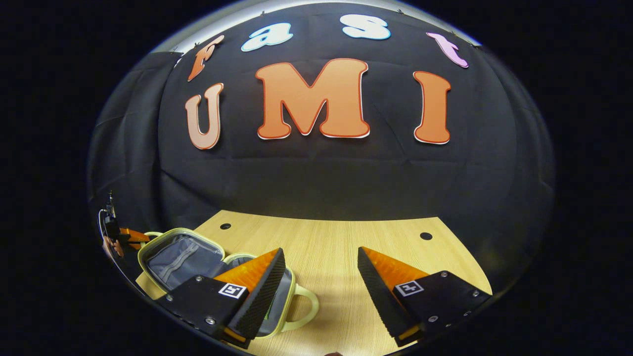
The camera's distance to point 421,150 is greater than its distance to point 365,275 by 33.1 centimeters.
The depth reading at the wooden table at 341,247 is 49.8 centimeters.
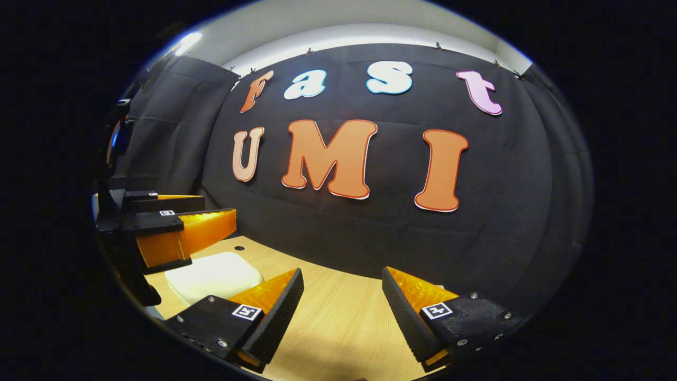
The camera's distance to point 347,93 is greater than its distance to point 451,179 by 9.0 centimeters.
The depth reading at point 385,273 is 13.5 centimeters.
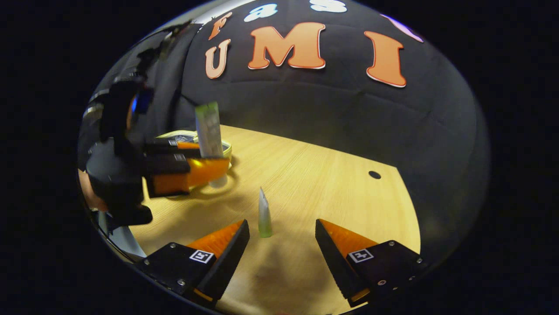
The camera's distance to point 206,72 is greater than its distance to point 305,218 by 34.7 centimeters.
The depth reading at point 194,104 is 84.1 centimeters.
